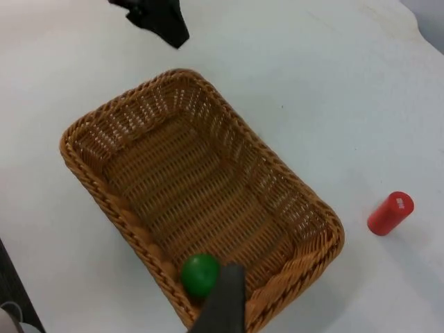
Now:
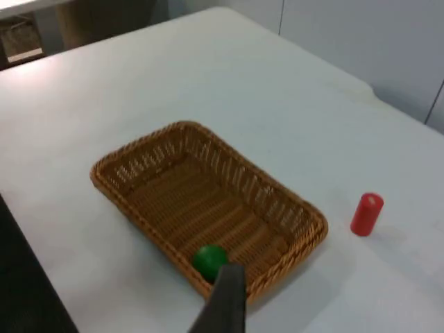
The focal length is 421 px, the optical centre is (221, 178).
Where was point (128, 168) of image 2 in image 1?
[109, 132]
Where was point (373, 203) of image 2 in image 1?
[401, 207]
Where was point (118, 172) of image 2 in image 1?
[97, 138]
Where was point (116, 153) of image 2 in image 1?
[93, 115]
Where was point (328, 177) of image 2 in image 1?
[349, 150]
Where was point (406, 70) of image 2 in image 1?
out of view
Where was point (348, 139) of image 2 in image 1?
[379, 96]
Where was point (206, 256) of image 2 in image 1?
[197, 271]
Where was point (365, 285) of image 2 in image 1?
[376, 300]
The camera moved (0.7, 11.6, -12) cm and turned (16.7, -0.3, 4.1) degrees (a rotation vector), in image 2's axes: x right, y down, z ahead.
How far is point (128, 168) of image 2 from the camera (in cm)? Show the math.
In image 1: (109, 132)
Lens distortion: small
Corrected for the turn = (109, 132) rotated by (-16.7, 0.3, -4.1) degrees = (111, 264)
Parallax in y = 264 − 168 = 96 px
Pixels from centre = 264 − 178 = 86 px
Depth = (focal length × move down − pixels from centre × move ahead) / parallax = (421 × 11.6 − 86 × (-12)) / 96 = (4883.6 − (-1032)) / 96 = 5915.6 / 96 = 61.6 cm
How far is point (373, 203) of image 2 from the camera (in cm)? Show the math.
In image 1: (401, 207)
Lens distortion: small
Corrected for the turn = (401, 207) rotated by (-16.7, 0.3, -4.1) degrees = (421, 322)
Parallax in y = 322 − 203 = 119 px
Pixels from centre = 322 − 178 = 144 px
Depth = (focal length × move down − pixels from centre × move ahead) / parallax = (421 × 11.6 − 144 × (-12)) / 119 = (4883.6 − (-1728)) / 119 = 6611.6 / 119 = 55.6 cm
